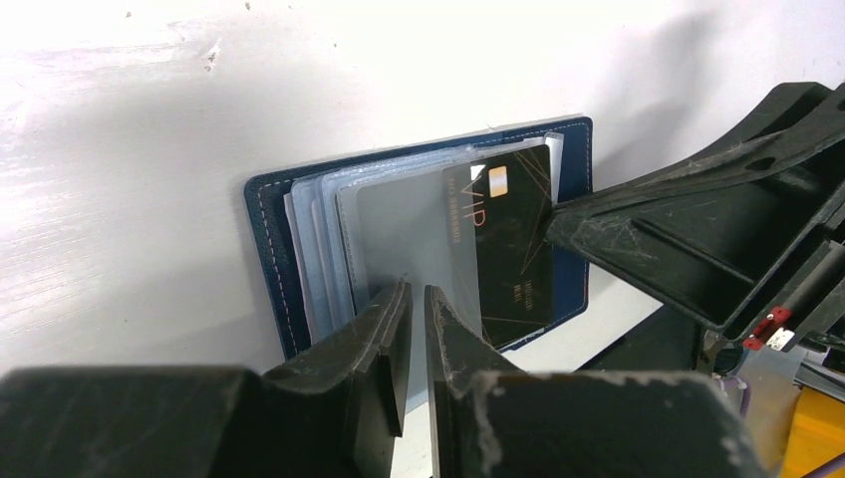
Q1. How far is the card holder at (x=268, y=186) displaced sideways from the gripper fingers (metres)?
A1. From here, 0.043 m to the left.

Q2. How far is the dark grey VIP card at (x=497, y=186) displaced sideways from the gripper fingers (metres)?
A2. From here, 0.031 m to the right.

Q3. The dark grey VIP card at (x=497, y=186): how far in front of the fingers, along the direction the hand points (metres)?
A3. Around 0.043 m forward.

Q4. Distance the end effector must still advance to draw even with the card holder at (x=268, y=186) (metres)?
A4. That'd be 0.012 m.

